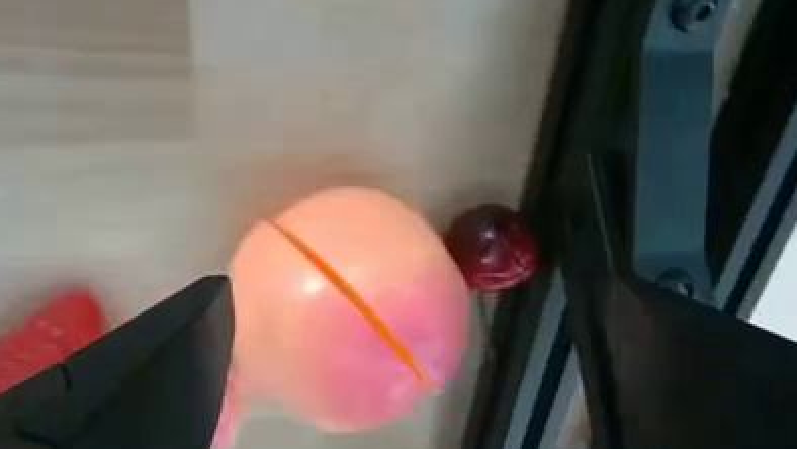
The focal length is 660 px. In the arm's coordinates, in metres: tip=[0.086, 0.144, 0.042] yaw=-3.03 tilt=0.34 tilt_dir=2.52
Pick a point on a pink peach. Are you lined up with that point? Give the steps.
Pink peach: at (348, 312)
Going straight down, the gripper lands at: (364, 146)
Offset right in the picture ≈ -0.012 m
Offset up in the picture ≈ -0.016 m
Picture right, in the arm's axes = (cos(yaw), sin(yaw)) = (cos(-3.03), sin(-3.03)) = (-0.994, -0.111)
Picture up, in the arm's axes = (-sin(yaw), cos(yaw)) = (0.111, -0.994)
Move = offset right × picture right + offset up × picture up = -0.012 × (-0.994, -0.111) + (-0.016) × (0.111, -0.994) = (0.010, 0.017) m
Target = tip + move = (0.086, 0.144) + (0.010, 0.017) = (0.096, 0.161) m
Distance to move = √(0.010² + 0.017²) = 0.01972 m
Lined up (within 0.02 m)? 0.01972 < 0.02, so yes
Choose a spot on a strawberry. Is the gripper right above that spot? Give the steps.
Strawberry: at (37, 350)
Going straight down, the gripper lands at: (364, 146)
Offset right in the picture ≈ -0.077 m
Offset up in the picture ≈ -0.034 m
Picture right, in the arm's axes = (cos(yaw), sin(yaw)) = (cos(-3.03), sin(-3.03)) = (-0.994, -0.111)
Picture up, in the arm's axes = (-sin(yaw), cos(yaw)) = (0.111, -0.994)
Move = offset right × picture right + offset up × picture up = -0.077 × (-0.994, -0.111) + (-0.034) × (0.111, -0.994) = (0.073, 0.042) m
Target = tip + move = (0.086, 0.144) + (0.073, 0.042) = (0.159, 0.186) m
Distance to move = √(0.073² + 0.042²) = 0.084 m
Lined up (within 0.02 m)? 0.084 ≥ 0.02, so no
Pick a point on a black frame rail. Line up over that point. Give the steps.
Black frame rail: at (684, 94)
Going straight down, the gripper lands at: (364, 146)
Offset right in the picture ≈ 0.059 m
Offset up in the picture ≈ 0.020 m
Picture right, in the arm's axes = (cos(yaw), sin(yaw)) = (cos(-3.03), sin(-3.03)) = (-0.994, -0.111)
Picture up, in the arm's axes = (-sin(yaw), cos(yaw)) = (0.111, -0.994)
Move = offset right × picture right + offset up × picture up = 0.059 × (-0.994, -0.111) + 0.020 × (0.111, -0.994) = (-0.056, -0.026) m
Target = tip + move = (0.086, 0.144) + (-0.056, -0.026) = (0.030, 0.118) m
Distance to move = √((-0.056)² + (-0.026)²) = 0.062 m
Lined up to begin with (within 0.02 m)? 0.062 ≥ 0.02, so no
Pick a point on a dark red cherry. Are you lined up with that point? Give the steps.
Dark red cherry: at (492, 243)
Going straight down, the gripper lands at: (364, 146)
Offset right in the picture ≈ 0.028 m
Offset up in the picture ≈ -0.022 m
Picture right, in the arm's axes = (cos(yaw), sin(yaw)) = (cos(-3.03), sin(-3.03)) = (-0.994, -0.111)
Picture up, in the arm's axes = (-sin(yaw), cos(yaw)) = (0.111, -0.994)
Move = offset right × picture right + offset up × picture up = 0.028 × (-0.994, -0.111) + (-0.022) × (0.111, -0.994) = (-0.030, 0.019) m
Target = tip + move = (0.086, 0.144) + (-0.030, 0.019) = (0.056, 0.163) m
Distance to move = √((-0.030)² + 0.019²) = 0.036 m
Lined up (within 0.02 m)? 0.036 ≥ 0.02, so no
